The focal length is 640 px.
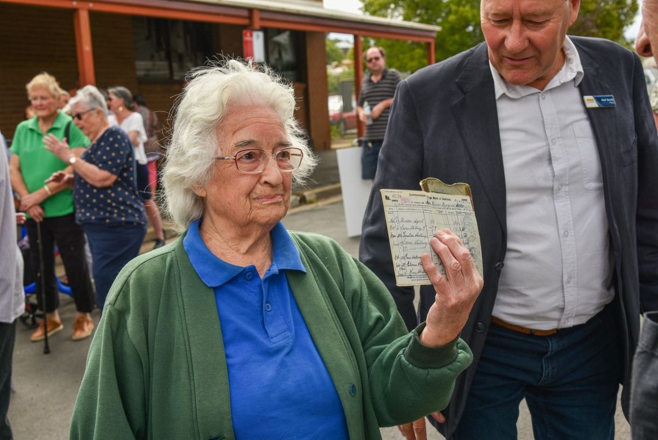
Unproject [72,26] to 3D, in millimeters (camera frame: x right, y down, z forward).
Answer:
(-5217, -3933, 13000)

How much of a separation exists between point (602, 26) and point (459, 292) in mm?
30152

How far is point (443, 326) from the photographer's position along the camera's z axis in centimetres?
167

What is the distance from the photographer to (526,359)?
6.98 ft

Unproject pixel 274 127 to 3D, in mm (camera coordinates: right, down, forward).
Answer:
(-167, -284, 1961)

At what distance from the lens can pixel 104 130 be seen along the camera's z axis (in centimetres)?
476

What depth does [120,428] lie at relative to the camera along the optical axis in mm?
1621

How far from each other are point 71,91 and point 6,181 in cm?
1049

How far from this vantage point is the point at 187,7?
9734mm

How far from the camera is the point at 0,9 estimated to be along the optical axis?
11883 millimetres

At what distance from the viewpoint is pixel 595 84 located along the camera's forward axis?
2137 mm

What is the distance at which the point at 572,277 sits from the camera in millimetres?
2059

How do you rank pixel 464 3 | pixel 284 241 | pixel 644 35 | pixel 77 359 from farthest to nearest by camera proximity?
pixel 464 3 > pixel 77 359 > pixel 284 241 > pixel 644 35

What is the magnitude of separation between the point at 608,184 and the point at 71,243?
4.40 metres

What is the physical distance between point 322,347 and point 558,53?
4.02 ft

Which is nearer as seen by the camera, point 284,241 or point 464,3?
point 284,241

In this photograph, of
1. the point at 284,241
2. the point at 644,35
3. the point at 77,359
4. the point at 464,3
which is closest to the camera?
the point at 644,35

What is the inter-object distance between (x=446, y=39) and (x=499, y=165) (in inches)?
959

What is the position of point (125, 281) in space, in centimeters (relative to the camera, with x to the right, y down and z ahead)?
(-56, 17, 176)

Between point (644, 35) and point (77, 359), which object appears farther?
point (77, 359)

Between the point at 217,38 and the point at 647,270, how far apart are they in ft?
51.1

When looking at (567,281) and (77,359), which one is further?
(77,359)

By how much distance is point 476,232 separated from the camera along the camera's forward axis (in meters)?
1.67
